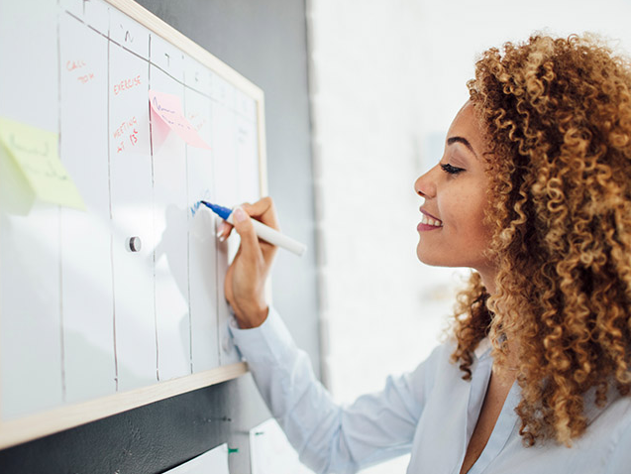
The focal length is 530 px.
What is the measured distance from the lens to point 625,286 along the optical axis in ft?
2.30

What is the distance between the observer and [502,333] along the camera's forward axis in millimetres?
867

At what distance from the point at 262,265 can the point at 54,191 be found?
0.40 metres

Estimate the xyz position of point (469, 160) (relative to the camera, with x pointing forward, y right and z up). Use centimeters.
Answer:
(80, 24, 12)

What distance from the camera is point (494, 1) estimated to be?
1.75 m

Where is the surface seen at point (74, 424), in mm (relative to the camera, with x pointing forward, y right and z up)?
(514, -230, -180)

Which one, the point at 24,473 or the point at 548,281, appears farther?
the point at 548,281

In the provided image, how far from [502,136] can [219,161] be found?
43 centimetres

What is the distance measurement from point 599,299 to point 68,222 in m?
0.67

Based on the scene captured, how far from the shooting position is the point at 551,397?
73 cm

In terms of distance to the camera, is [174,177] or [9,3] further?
[174,177]

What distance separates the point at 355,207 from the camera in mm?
1455

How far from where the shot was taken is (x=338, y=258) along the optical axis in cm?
133

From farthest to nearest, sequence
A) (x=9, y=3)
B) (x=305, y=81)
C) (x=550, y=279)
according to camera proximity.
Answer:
(x=305, y=81)
(x=550, y=279)
(x=9, y=3)

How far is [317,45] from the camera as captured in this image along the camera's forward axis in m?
1.30

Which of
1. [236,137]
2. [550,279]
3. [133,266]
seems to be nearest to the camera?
[133,266]

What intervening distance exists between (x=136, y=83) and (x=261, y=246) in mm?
334

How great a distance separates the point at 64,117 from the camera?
1.75ft

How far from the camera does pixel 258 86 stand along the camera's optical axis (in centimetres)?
102

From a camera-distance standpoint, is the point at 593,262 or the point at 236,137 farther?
the point at 236,137

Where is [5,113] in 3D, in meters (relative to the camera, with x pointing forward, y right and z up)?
(0.47, -0.27, 0.11)

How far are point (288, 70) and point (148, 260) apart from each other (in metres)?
0.68

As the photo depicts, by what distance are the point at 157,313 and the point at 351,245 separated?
81cm
